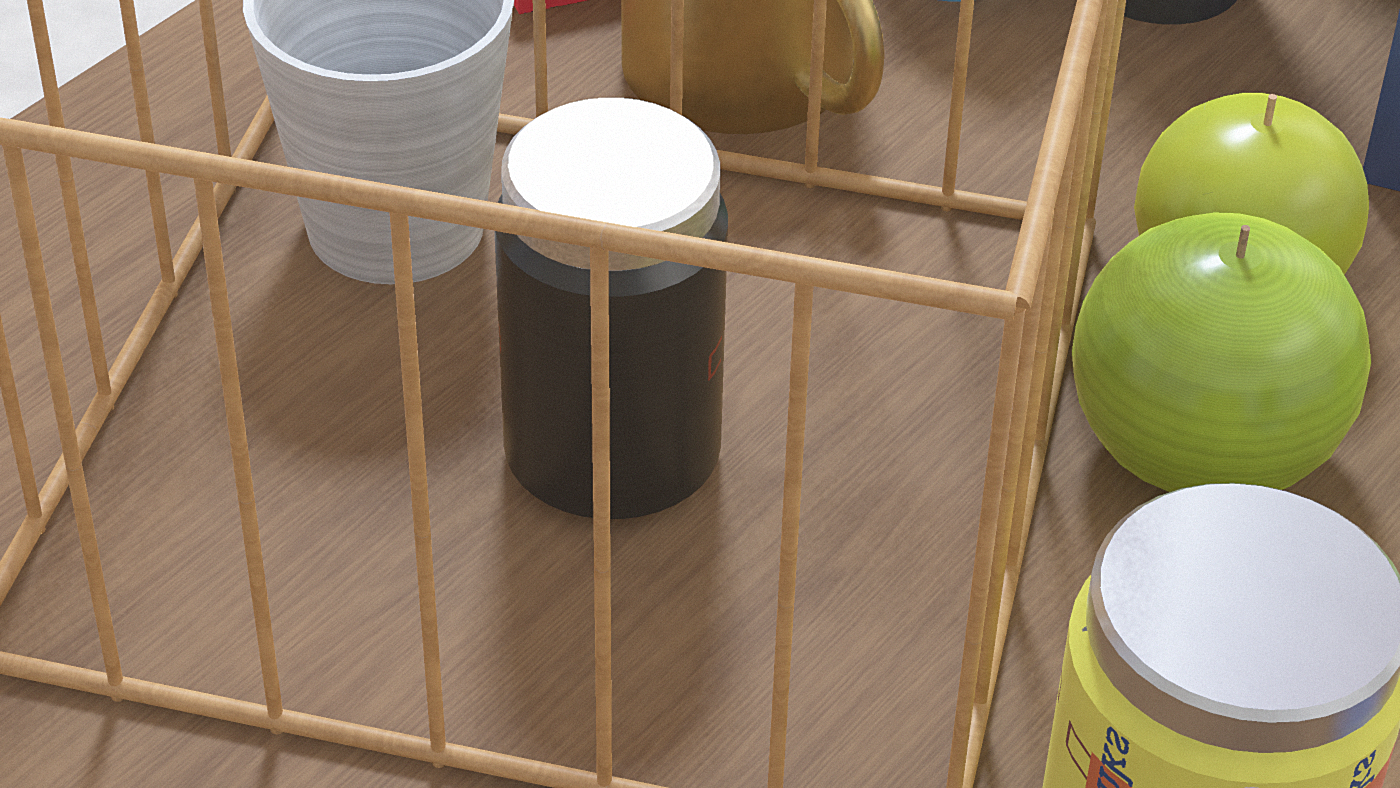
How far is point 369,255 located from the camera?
881 millimetres

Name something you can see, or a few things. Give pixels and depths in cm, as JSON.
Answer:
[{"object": "jar", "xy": [647, 309], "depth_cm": 75.8}]

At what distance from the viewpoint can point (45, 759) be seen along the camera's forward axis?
29.67 inches

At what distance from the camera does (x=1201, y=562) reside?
26.48 inches

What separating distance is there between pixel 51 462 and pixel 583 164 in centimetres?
19.3

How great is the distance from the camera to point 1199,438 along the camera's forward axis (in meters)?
0.784

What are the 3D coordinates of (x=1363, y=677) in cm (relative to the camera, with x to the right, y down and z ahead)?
(15.2, 6.5, 64.8)

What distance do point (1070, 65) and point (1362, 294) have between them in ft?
0.906

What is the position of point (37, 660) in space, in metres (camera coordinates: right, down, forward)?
(-0.180, 0.072, 0.769)

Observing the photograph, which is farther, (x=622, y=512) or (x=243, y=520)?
(x=622, y=512)

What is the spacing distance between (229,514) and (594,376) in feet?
0.706

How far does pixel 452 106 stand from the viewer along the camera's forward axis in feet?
2.755

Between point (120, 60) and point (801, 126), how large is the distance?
235 mm

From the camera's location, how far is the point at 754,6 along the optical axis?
2.992 ft

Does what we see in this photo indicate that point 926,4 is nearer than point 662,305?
No

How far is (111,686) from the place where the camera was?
76.4cm

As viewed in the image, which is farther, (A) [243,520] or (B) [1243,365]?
(B) [1243,365]

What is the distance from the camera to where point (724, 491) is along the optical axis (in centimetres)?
82.9
